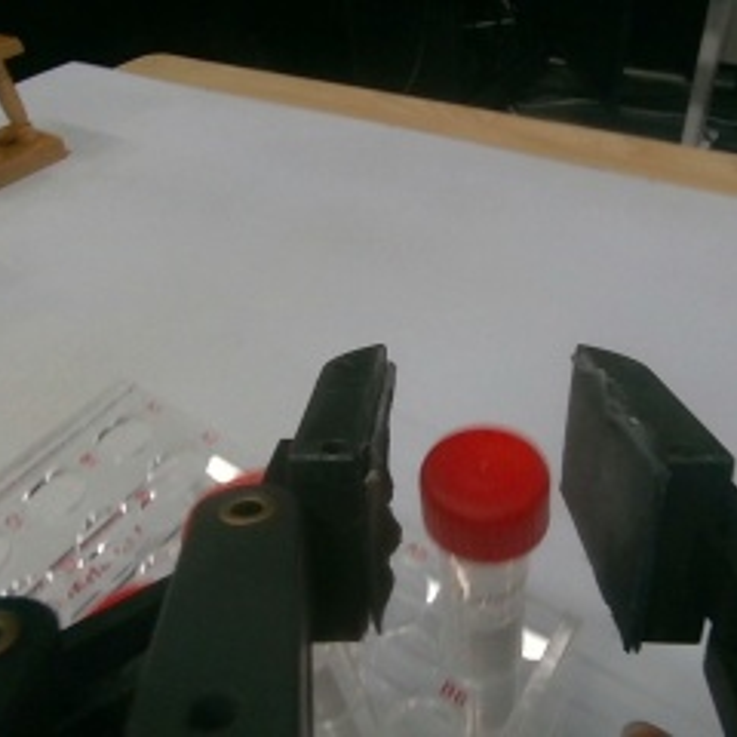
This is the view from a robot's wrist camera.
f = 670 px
Suppose the red cap seen at (483, 477) gets nudged to the left in the picture; would it end up more centred?
Options: no | yes

yes

Does moving the red cap seen at (483, 477) to the image centre require increasing its x-coordinate?
Options: no | yes

no

